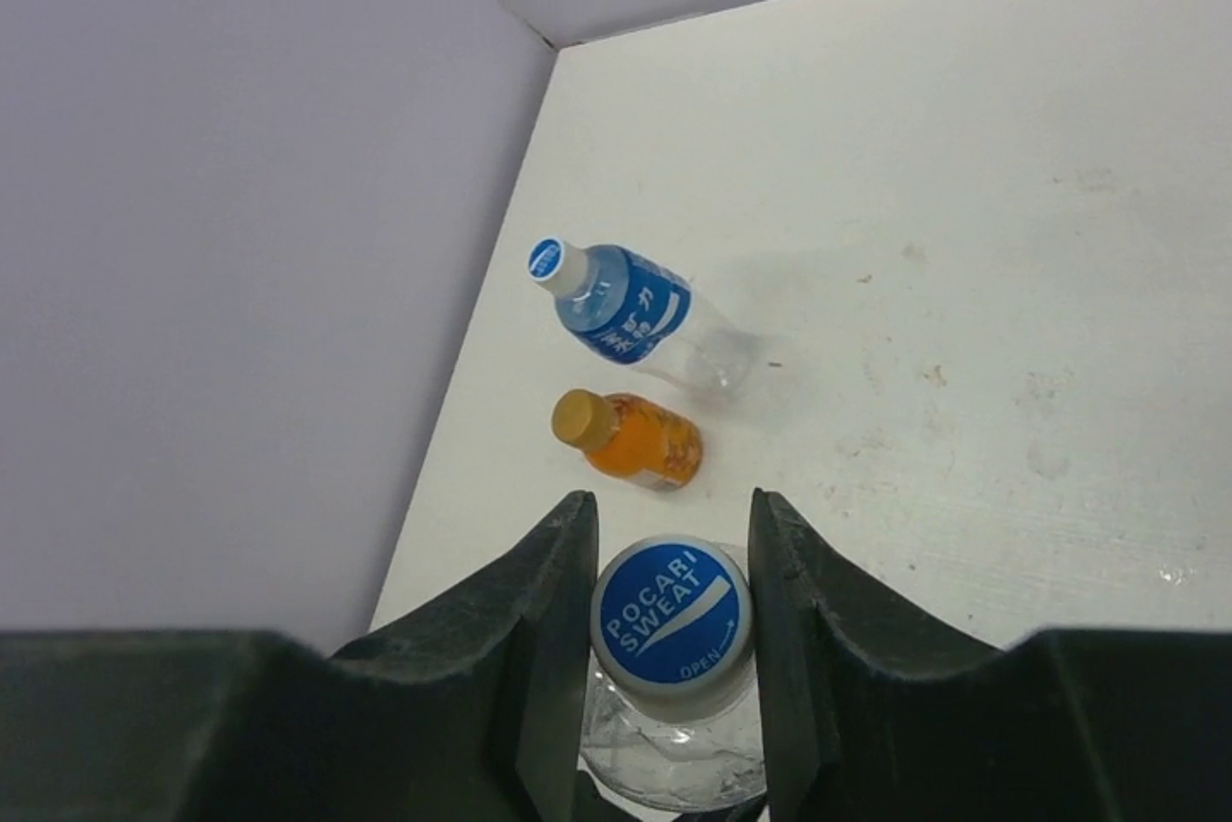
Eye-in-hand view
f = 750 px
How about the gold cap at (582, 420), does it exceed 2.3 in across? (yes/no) no
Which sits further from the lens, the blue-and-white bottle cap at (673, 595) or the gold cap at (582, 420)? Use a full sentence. Out of the gold cap at (582, 420) and the blue-and-white bottle cap at (673, 595), the one further from the camera is the gold cap.
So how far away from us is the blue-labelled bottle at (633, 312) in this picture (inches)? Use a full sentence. Seen from the camera, the blue-labelled bottle at (633, 312) lies at a depth of 18.4 in.
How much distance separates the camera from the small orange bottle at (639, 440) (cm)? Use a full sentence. The estimated depth of the small orange bottle at (639, 440) from the camera is 53.4 cm.
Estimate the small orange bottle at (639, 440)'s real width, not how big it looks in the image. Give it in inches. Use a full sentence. For the small orange bottle at (639, 440), the width is 2.4 in.
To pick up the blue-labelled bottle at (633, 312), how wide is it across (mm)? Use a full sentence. The real width of the blue-labelled bottle at (633, 312) is roughly 71 mm.
